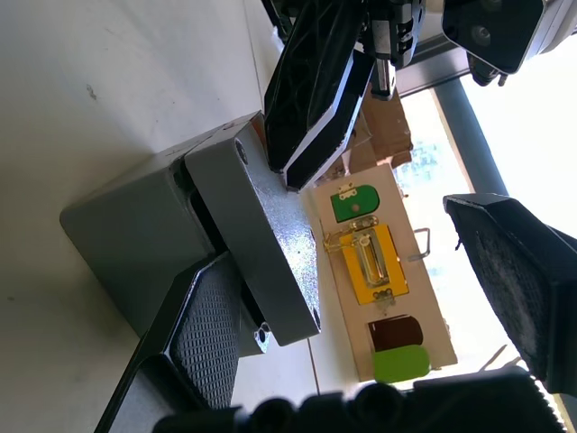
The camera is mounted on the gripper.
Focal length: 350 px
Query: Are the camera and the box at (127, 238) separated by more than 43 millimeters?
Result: yes
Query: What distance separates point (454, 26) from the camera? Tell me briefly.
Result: I'd say 144 millimeters.
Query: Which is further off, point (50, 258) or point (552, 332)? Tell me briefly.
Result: I'd go with point (50, 258).
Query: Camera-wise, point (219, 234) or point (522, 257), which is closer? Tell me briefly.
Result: point (522, 257)
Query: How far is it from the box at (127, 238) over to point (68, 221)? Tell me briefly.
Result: Somewhere around 17 millimeters.
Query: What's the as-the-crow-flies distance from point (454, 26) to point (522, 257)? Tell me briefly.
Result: I'd say 119 millimeters.
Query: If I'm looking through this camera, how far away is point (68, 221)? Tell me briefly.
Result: 101 millimeters or so.
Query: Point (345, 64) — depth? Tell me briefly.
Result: 119 millimeters.
